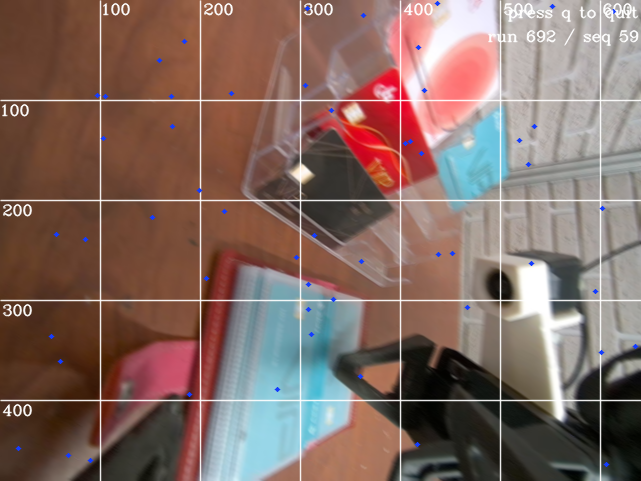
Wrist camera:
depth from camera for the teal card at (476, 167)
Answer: 9.2 inches
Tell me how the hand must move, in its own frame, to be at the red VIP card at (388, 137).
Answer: Right 1.7 inches, up 2.9 inches, forward 4.2 inches
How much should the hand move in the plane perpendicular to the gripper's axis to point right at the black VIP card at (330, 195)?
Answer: Right 0.4 inches, up 1.7 inches
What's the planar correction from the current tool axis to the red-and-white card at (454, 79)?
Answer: Right 3.4 inches, up 4.0 inches
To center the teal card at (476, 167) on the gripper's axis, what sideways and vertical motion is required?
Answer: Right 5.6 inches, up 1.7 inches
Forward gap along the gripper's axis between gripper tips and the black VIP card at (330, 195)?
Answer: 3.9 inches
